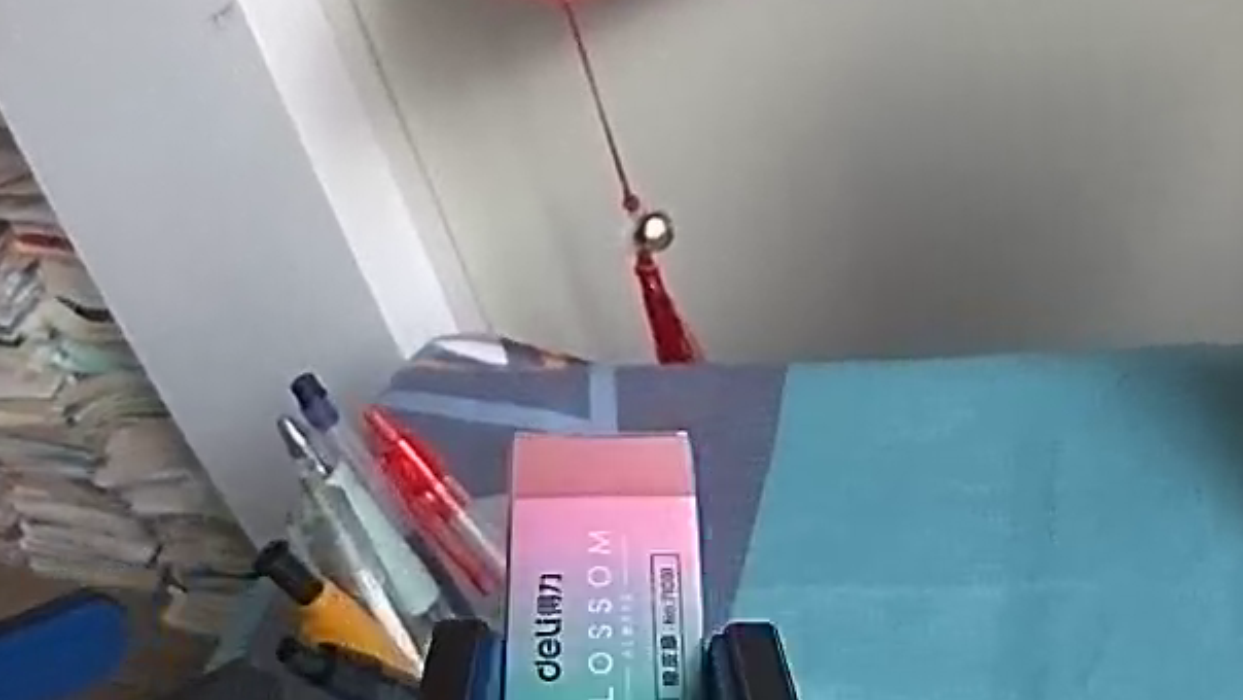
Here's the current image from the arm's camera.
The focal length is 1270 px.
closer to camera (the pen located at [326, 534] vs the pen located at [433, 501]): the pen located at [326, 534]
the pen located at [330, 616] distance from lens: 9.8 inches
